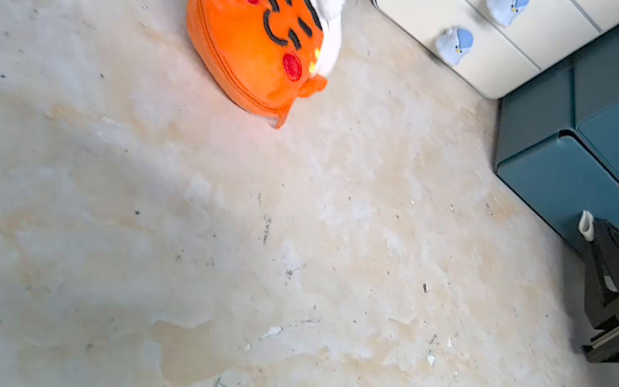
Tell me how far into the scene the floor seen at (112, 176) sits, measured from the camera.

The camera sees the floor seen at (112, 176) at a depth of 216 millimeters.

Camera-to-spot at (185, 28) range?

The camera's distance to the spot at (185, 28) comes out to 272 millimeters.

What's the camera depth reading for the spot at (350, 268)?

From the lens, the spot at (350, 268) is about 278 millimeters away.

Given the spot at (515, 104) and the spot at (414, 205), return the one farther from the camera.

Out of the spot at (515, 104) and the spot at (414, 205), the one further from the camera is the spot at (515, 104).

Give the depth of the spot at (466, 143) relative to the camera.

The estimated depth of the spot at (466, 143) from the camera is 406 millimeters.

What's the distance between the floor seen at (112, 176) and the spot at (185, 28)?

The spot at (185, 28) lies at a distance from the floor seen at (112, 176) of about 107 millimeters.

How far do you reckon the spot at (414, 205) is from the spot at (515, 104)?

A straight line from the spot at (414, 205) to the spot at (515, 104) would be 184 millimeters long.

